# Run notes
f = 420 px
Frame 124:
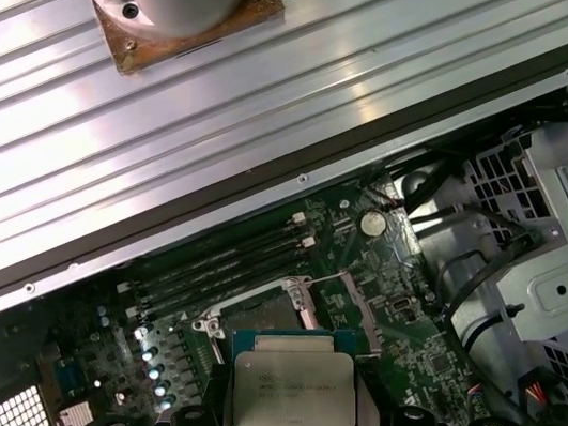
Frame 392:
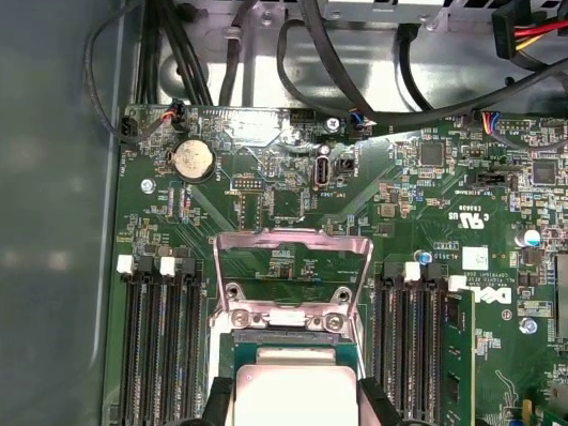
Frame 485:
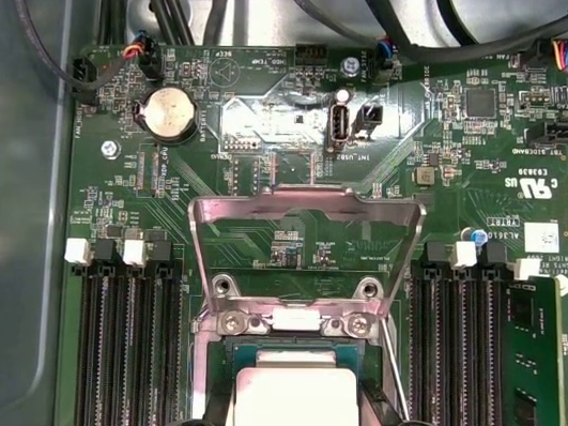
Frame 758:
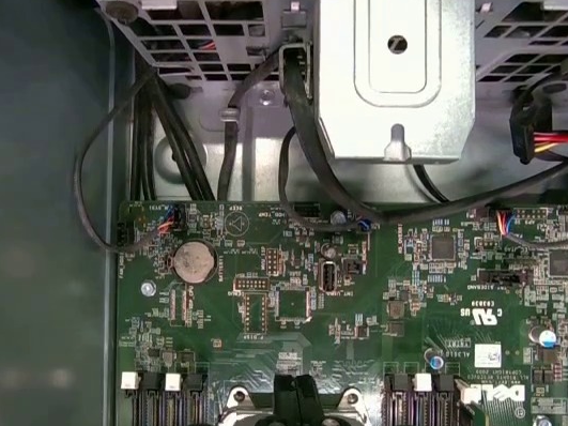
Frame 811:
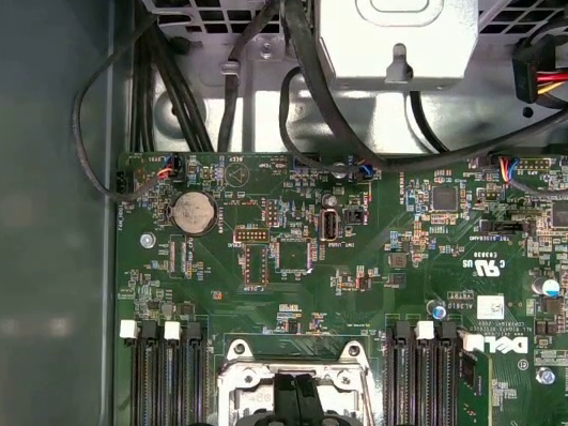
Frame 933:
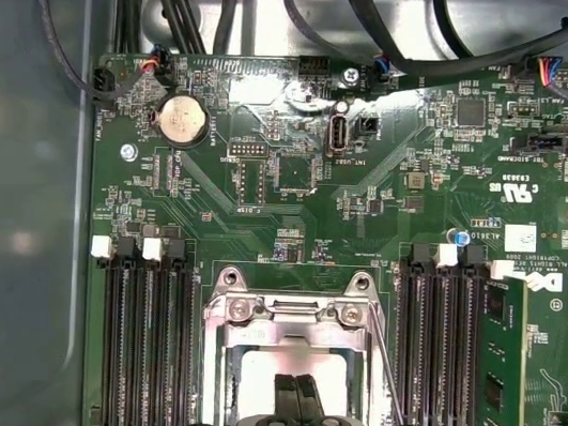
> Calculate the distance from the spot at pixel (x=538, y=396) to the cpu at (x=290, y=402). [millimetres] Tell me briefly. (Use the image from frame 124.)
243 mm or so.
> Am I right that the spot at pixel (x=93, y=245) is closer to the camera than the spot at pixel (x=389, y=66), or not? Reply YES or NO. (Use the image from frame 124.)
YES
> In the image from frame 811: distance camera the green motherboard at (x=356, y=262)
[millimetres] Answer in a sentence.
The green motherboard at (x=356, y=262) sits about 209 mm away.
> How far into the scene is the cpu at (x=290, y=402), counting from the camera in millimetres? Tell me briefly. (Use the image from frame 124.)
Approximately 146 mm.
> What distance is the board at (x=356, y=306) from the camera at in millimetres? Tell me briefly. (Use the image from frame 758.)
Close to 211 mm.
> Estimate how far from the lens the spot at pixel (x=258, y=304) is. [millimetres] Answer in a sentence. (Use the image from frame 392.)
It's 209 mm away.
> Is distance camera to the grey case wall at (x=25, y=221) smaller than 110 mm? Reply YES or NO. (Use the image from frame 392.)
NO
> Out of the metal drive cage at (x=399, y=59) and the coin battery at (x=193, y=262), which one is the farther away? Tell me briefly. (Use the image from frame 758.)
The coin battery.
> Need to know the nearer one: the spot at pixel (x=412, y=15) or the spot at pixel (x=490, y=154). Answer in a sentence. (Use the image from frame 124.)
The spot at pixel (x=490, y=154) is nearer the lens.
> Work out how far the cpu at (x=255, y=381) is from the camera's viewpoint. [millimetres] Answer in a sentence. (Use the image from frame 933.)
It's roughly 170 mm from the lens.
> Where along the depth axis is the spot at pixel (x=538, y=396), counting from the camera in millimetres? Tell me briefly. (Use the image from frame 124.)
Roughly 300 mm from the viewpoint.
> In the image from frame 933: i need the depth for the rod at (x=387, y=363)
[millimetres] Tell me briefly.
Somewhere near 177 mm.
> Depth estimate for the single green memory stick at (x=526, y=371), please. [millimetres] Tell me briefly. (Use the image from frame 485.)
142 mm.
